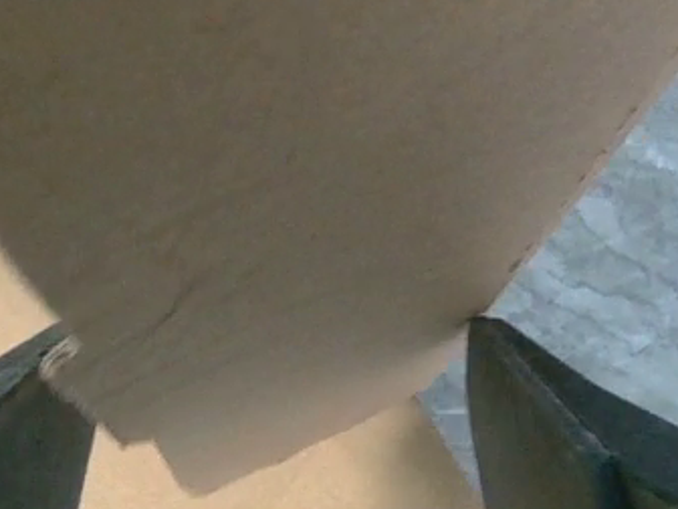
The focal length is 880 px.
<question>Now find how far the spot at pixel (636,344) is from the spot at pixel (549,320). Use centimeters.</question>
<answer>about 2.8cm</answer>
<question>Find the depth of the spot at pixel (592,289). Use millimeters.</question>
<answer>about 291mm</answer>
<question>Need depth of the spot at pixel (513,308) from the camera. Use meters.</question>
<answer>about 0.294m</answer>
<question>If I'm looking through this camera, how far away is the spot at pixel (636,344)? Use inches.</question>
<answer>about 11.3in</answer>
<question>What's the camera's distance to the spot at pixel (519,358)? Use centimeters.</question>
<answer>about 11.8cm</answer>
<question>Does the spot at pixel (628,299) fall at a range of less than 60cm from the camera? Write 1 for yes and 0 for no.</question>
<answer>1</answer>
